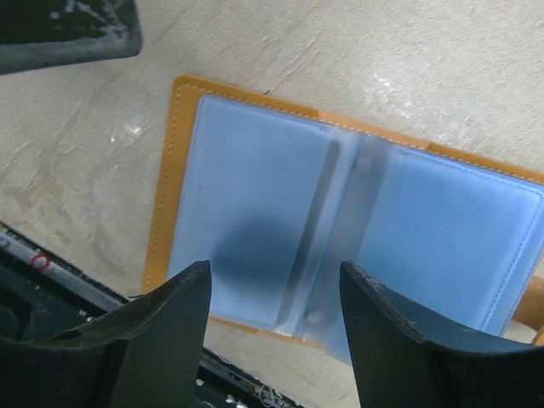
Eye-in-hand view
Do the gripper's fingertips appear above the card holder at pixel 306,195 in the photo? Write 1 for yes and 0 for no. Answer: 0
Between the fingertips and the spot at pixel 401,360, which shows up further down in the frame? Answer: the spot at pixel 401,360
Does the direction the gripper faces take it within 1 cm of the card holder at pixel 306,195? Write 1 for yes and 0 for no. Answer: 0
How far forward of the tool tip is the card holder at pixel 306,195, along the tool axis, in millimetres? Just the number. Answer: 22
